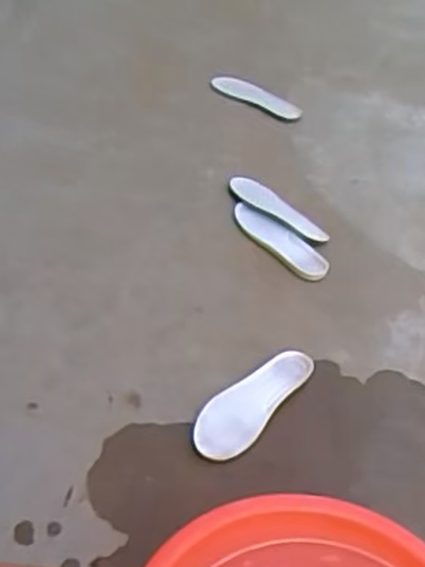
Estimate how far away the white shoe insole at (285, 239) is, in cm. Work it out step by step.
Edges: (233, 207), (325, 277)
Actual size ~ 20.4 cm
Apparent size = sqrt((325 - 233)**2 + (277 - 207)**2) = 116 px
Focal length ~ 760 px
Depth = focal length * actual size / apparent size = 760 * 20.4 / 116 = 133.7 cm
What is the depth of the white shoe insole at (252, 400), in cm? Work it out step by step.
Edges: (295, 350), (200, 457)
Actual size ~ 19.9 cm
Apparent size = sqrt((295 - 200)**2 + (457 - 350)**2) = 143 px
Depth = focal length * actual size / apparent size = 760 * 19.9 / 143 = 105.8 cm
